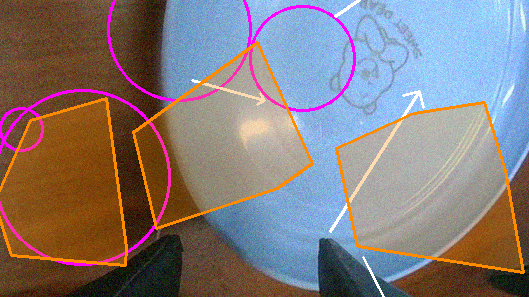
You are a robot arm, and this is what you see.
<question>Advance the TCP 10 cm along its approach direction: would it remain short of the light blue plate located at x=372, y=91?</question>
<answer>No.</answer>
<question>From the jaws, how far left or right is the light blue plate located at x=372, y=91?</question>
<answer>5.4 cm to the right.</answer>
